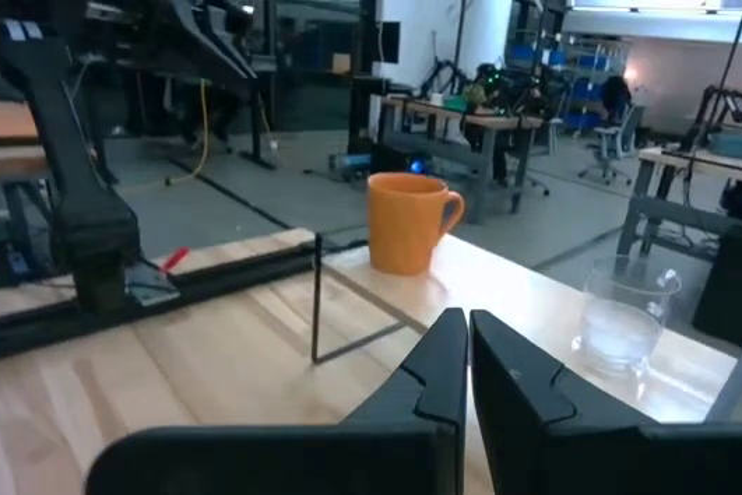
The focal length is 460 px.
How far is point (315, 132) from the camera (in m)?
5.38
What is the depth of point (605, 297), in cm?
37.9
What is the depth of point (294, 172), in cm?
426.3
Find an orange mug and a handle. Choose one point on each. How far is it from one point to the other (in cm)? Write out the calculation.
Orange mug: at (411, 197), depth ≈ 46.7 cm
Handle: at (454, 197), depth ≈ 51.8 cm
Gap across the image ≈ 4.7 cm
Depth gap = 51.8 - 46.7 = 5.1 cm
Total distance = √(gap across the image² + depth gap²) = √(4.7² + 5.1²) = 6.9 cm
